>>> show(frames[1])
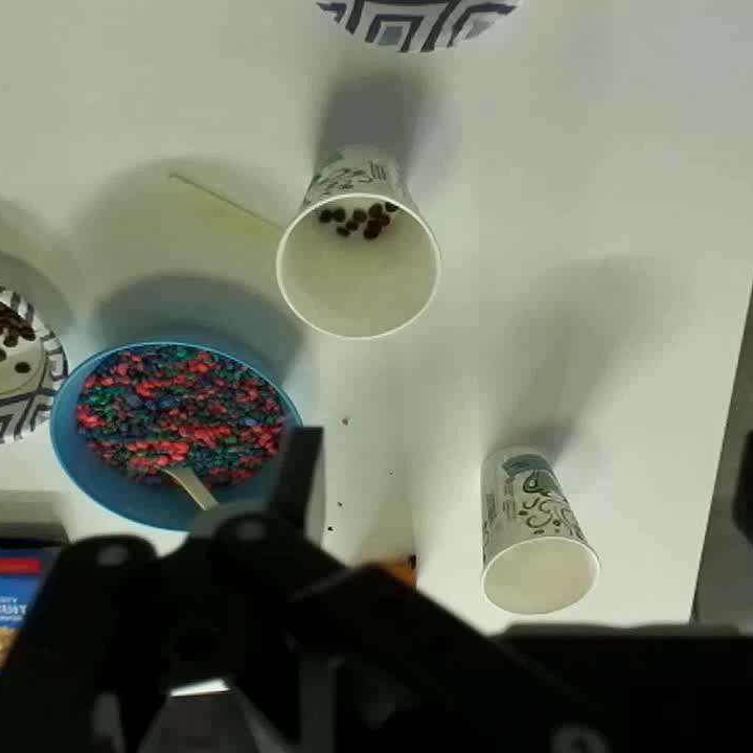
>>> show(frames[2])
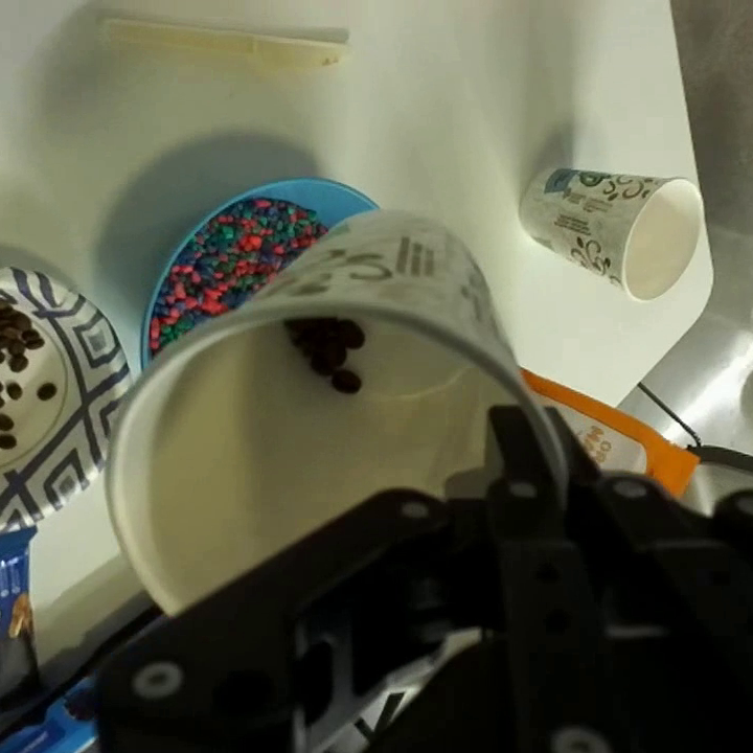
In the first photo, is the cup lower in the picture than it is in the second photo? Yes.
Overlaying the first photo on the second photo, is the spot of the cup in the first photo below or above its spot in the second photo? Below.
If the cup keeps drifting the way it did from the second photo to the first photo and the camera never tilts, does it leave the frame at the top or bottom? Bottom.
